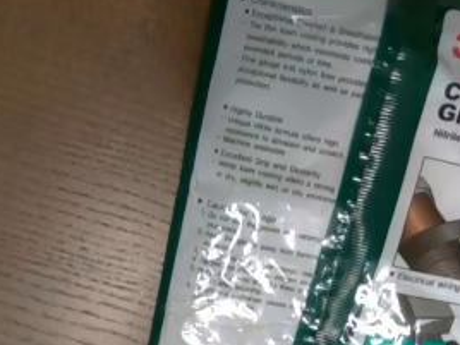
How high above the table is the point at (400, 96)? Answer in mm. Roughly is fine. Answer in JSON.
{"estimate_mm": 16}
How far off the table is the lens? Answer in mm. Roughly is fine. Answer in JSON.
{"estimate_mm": 205}
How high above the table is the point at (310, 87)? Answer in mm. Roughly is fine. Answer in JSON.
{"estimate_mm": 15}
